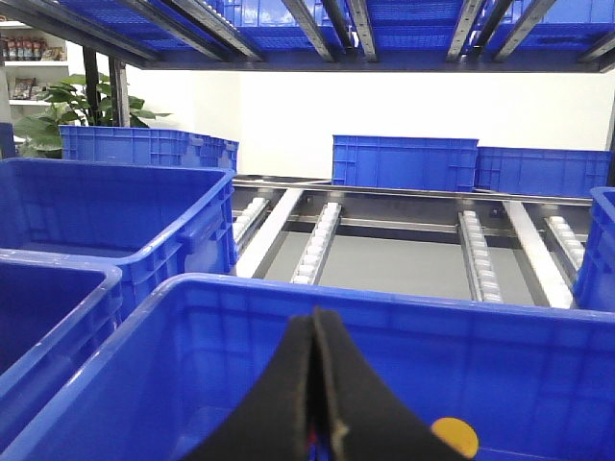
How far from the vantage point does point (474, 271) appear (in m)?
0.825

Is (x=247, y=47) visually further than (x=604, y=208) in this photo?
Yes

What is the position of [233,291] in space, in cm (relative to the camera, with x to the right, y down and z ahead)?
(-6.8, 6.8, 45.0)

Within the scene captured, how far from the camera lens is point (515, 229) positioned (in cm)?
91.3

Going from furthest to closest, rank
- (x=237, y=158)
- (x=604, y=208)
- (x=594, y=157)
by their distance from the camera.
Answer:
(x=237, y=158) > (x=594, y=157) > (x=604, y=208)

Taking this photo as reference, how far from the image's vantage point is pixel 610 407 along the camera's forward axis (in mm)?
418

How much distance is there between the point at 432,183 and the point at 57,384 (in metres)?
1.231

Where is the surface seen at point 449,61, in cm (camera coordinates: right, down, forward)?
(58.1, -63.4, 191.4)

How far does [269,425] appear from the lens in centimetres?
7.0

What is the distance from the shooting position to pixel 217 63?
2099 millimetres

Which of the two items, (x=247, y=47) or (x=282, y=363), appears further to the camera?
(x=247, y=47)

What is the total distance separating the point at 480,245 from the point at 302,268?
35.2cm

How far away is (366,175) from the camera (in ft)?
4.815

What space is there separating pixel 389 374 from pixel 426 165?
1.060m

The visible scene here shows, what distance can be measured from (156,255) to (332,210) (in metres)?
0.582

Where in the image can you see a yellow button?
(454, 436)

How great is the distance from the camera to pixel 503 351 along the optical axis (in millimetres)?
417

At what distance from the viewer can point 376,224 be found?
3.599 ft
